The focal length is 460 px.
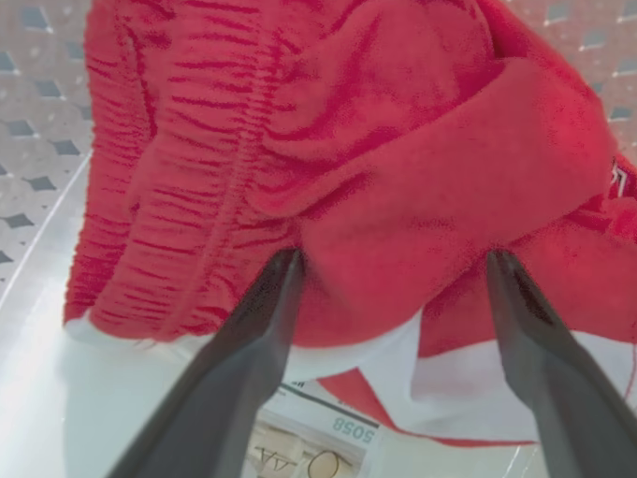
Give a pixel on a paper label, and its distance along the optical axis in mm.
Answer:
(302, 469), 171 mm

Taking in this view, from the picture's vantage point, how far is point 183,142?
9.9 cm

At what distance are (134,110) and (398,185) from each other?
6.4 cm

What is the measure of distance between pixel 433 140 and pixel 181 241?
60mm

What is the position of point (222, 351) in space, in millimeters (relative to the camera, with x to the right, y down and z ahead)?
(-16, 19, 80)

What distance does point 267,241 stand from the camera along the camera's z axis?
10.9 centimetres

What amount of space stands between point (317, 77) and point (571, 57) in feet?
0.25

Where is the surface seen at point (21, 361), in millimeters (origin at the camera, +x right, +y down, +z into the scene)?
(-92, 38, 154)

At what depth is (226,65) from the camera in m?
0.09

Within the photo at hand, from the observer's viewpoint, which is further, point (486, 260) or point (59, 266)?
point (59, 266)

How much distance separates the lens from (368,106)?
9.8cm

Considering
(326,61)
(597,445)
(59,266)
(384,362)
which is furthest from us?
(59,266)

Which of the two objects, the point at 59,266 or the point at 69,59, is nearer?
the point at 69,59

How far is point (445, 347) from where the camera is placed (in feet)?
0.39

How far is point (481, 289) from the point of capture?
0.11 meters

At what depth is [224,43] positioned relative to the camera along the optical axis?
94 mm

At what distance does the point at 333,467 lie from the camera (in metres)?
0.17

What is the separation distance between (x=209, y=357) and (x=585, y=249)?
0.10 m
